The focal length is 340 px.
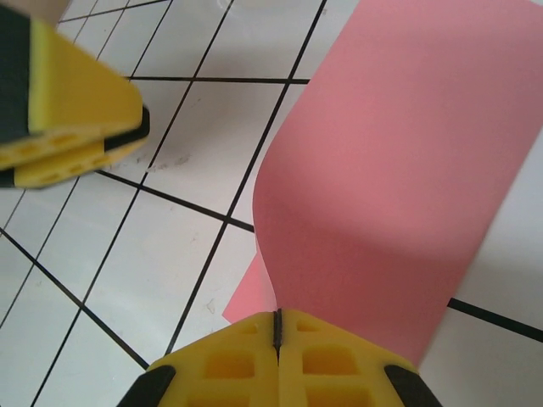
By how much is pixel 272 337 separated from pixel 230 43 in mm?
256

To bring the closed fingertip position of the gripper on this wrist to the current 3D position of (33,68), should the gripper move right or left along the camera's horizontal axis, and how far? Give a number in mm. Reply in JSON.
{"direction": "left", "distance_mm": 76}

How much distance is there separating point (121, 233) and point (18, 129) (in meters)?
0.17

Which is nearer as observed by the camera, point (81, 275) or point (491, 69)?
point (491, 69)

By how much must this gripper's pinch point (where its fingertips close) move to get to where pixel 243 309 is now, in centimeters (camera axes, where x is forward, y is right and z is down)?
(8.6, -1.7, 2.1)

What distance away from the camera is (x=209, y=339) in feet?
0.24

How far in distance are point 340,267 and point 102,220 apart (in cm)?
21.0

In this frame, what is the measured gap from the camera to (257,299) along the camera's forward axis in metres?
0.18

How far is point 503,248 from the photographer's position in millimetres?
130

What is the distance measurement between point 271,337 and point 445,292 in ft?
0.30

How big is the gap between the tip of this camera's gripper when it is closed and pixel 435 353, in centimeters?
7.6

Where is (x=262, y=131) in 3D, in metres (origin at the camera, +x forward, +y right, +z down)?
(0.218, -0.006, -0.050)

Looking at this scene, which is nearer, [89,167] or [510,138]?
[510,138]

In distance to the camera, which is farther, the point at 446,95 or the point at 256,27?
the point at 256,27

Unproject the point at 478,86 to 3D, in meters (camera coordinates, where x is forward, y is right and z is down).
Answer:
(0.155, 0.097, -0.057)

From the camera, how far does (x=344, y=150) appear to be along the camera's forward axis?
18.0cm

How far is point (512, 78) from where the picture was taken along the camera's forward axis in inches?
5.89

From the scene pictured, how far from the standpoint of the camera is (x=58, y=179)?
0.17 m

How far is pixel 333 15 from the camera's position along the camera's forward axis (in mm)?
222

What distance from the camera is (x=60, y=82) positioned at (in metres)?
0.11

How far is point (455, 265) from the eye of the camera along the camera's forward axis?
13.6cm

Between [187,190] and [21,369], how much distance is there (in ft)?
0.65

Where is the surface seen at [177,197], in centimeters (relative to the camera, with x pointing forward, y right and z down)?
(23.8, -6.6, -0.6)

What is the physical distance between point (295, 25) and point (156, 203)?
0.16 metres

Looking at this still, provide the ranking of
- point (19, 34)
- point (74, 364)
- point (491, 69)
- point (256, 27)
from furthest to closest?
point (256, 27) → point (74, 364) → point (491, 69) → point (19, 34)

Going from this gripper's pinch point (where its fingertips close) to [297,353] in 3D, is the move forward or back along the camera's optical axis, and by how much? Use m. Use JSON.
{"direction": "back", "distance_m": 0.026}

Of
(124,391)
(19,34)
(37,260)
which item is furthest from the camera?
(37,260)
